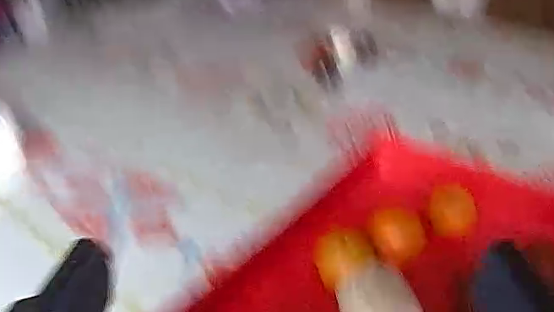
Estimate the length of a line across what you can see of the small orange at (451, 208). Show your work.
Actual size ≈ 3.5 cm
Edge pixels: (451, 183), (451, 237)
Apparent size = 237 − 183 = 54 px
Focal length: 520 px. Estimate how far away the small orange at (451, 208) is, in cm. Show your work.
Depth = focal length × actual size ÷ apparent size = 520 × 3.5 ÷ 54 = 33.7 cm
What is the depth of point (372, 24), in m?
0.735
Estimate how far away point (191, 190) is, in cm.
37.5
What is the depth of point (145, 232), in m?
0.330
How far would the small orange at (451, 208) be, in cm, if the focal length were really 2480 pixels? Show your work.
Depth = focal length × actual size ÷ apparent size = 2480 × 3.5 ÷ 54 = 160.7 cm
